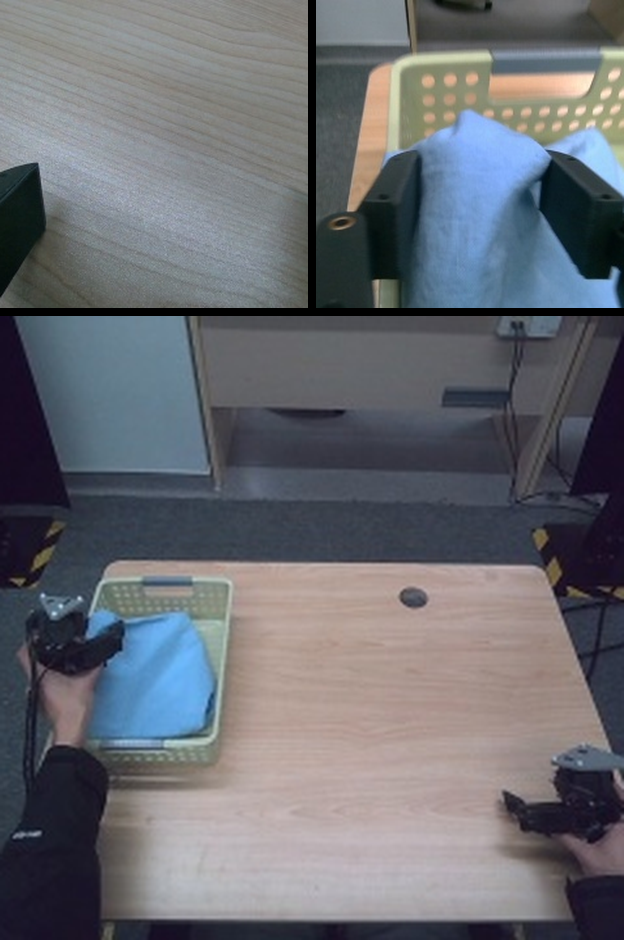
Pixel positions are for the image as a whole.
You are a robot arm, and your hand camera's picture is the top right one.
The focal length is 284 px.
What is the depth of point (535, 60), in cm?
19.3
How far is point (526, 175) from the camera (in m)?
0.09
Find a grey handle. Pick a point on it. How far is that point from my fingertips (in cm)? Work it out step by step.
Where the fingertips would meet: at (475, 175), depth: about 11.4 cm
Grey handle: at (546, 60), depth: about 19.3 cm
Forward = object depth - fingertip depth = 19.3 - 11.4 = 7.9 cm
Right of the fingertips: about 5.6 cm
Down from the fingertips: about -7.3 cm
Distance = sqrt(forward^2 + right^2 + down^2) = sqrt(7.9^2 + 5.6^2 + (-7.3)^2) = 12.1 cm
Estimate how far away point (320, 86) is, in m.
1.29
